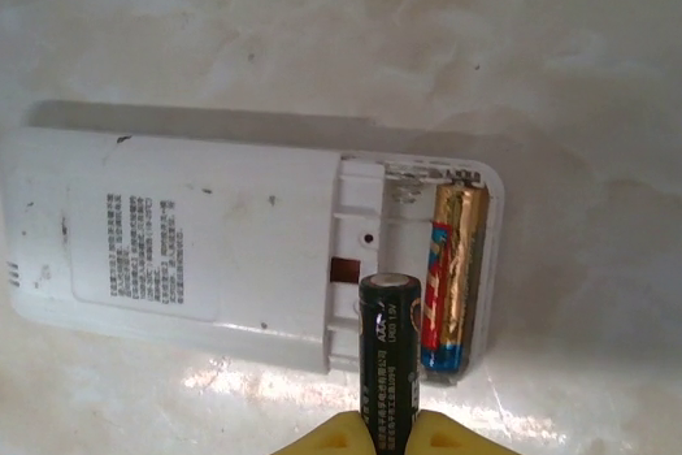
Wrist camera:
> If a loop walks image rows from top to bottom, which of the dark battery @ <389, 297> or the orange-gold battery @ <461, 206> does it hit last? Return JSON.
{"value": "the dark battery"}
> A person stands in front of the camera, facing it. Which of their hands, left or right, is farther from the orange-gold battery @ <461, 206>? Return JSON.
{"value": "right"}
